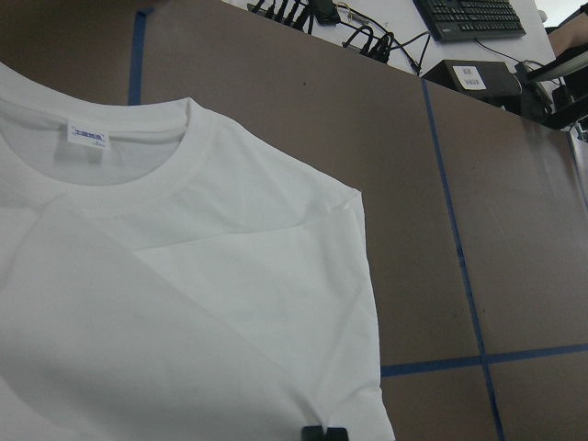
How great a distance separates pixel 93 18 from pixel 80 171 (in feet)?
0.494

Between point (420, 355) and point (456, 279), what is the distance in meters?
0.118

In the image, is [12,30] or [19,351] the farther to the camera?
[12,30]

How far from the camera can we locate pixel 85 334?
27.7 centimetres

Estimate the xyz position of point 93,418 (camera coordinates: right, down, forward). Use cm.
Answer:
(-12.9, 12.5, 27.2)

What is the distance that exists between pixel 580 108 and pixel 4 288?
1.036 m

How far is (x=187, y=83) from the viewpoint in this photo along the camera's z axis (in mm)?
406

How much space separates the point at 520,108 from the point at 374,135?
1.707 feet

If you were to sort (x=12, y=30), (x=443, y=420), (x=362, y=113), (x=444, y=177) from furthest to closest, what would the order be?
(x=444, y=177)
(x=362, y=113)
(x=443, y=420)
(x=12, y=30)

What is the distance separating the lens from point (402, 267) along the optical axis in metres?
0.474

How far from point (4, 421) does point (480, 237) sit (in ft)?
1.764

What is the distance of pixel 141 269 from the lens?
0.314 metres

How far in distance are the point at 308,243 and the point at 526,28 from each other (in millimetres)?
1121

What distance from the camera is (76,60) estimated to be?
0.355 metres

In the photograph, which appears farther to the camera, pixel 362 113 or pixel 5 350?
pixel 362 113

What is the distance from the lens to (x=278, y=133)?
0.446m

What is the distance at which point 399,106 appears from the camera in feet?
1.890

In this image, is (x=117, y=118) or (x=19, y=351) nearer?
(x=19, y=351)

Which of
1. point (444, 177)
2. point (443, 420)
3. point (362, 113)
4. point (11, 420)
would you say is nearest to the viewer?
point (11, 420)

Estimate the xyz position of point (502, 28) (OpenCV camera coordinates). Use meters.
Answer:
(0.508, -0.475, 1.042)

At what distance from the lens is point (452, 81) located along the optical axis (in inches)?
29.71

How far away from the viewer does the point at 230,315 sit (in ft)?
1.138

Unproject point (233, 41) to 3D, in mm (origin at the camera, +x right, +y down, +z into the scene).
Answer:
(-65, -194, 456)
